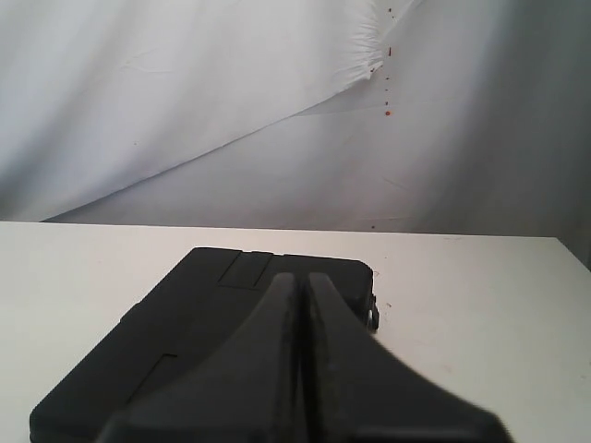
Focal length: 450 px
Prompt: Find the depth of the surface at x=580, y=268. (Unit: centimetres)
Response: 60.4 cm

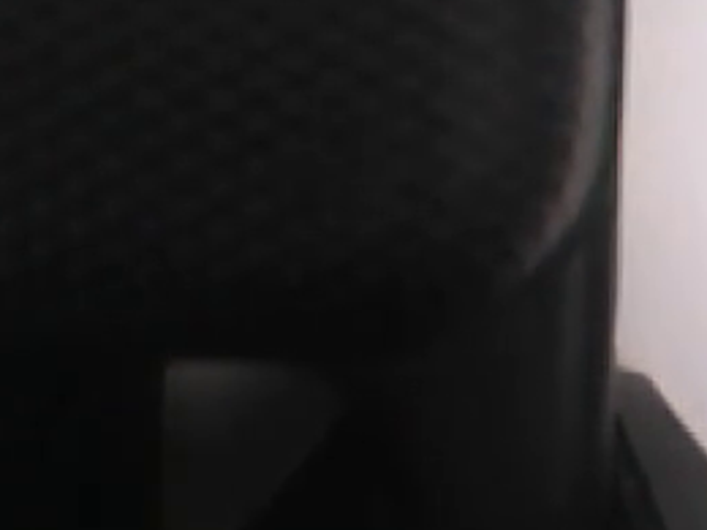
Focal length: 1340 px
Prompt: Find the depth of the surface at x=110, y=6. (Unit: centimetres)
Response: 7.1 cm

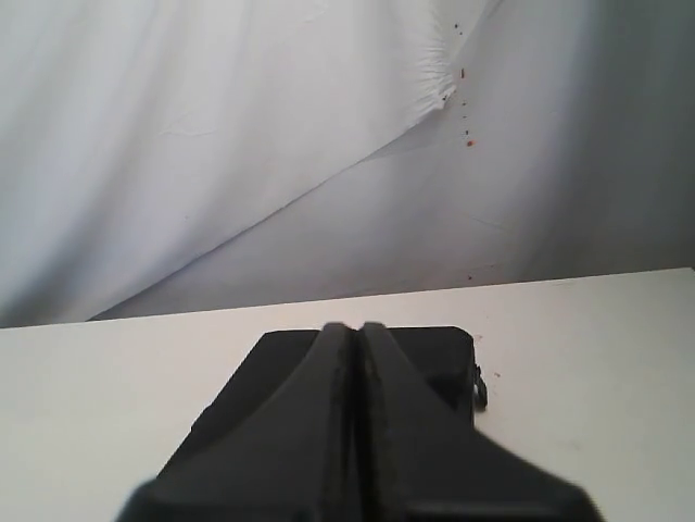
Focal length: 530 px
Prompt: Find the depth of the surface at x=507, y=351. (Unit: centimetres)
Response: 55.9 cm

